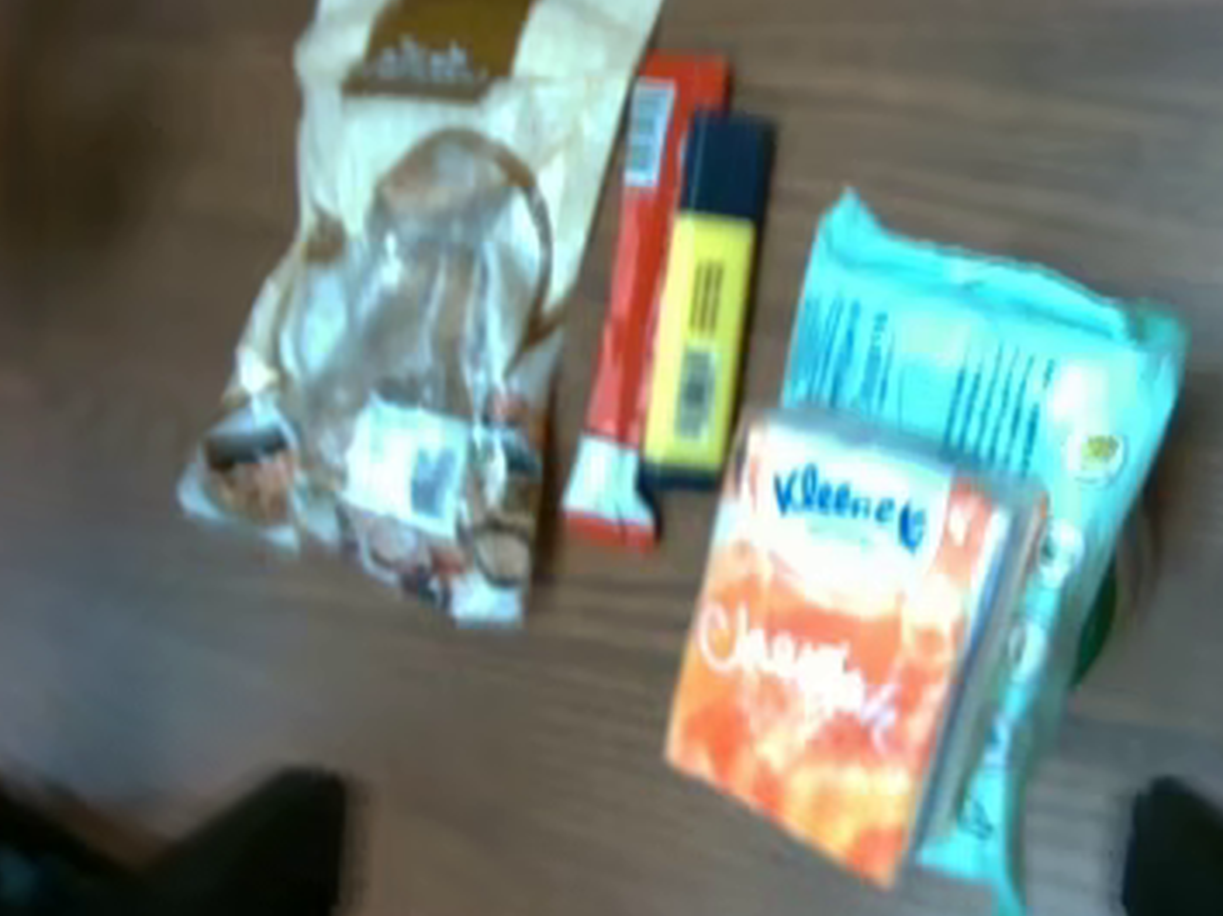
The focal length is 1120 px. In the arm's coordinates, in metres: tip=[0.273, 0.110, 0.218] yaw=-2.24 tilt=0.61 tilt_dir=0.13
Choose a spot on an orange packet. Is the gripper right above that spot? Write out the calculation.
Orange packet: at (875, 544)
Where the gripper would land: (1025, 610)
Error right in the picture: about -0.022 m
Error up in the picture: about 0.012 m
Picture right, in the arm's axes = (cos(yaw), sin(yaw)) = (cos(-2.24), sin(-2.24)) = (-0.620, -0.784)
Picture up, in the arm's axes = (-sin(yaw), cos(yaw)) = (0.784, -0.620)
Move = error right * picture right + error up * picture up = -0.022 * (-0.620, -0.784) + 0.012 * (0.784, -0.620) = (0.023, 0.010) m
Target = tip + move = (0.273, 0.110) + (0.023, 0.010) = (0.296, 0.120) m
Distance to move = sqrt(0.023^2 + 0.010^2) = 0.025 m
Lined up (within 0.02 m)? 0.025 >= 0.02, so no
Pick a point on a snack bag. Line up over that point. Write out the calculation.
Snack bag: at (371, 458)
Where the gripper would land: (1025, 610)
Error right in the picture: about -0.240 m
Error up in the picture: about 0.015 m
Picture right, in the arm's axes = (cos(yaw), sin(yaw)) = (cos(-2.24), sin(-2.24)) = (-0.620, -0.784)
Picture up, in the arm's axes = (-sin(yaw), cos(yaw)) = (0.784, -0.620)
Move = error right * picture right + error up * picture up = -0.240 * (-0.620, -0.784) + 0.015 * (0.784, -0.620) = (0.161, 0.179) m
Target = tip + move = (0.273, 0.110) + (0.161, 0.179) = (0.434, 0.289) m
Distance to move = sqrt(0.161^2 + 0.179^2) = 0.241 m
Lined up before the move (within 0.02 m)? 0.241 >= 0.02, so no
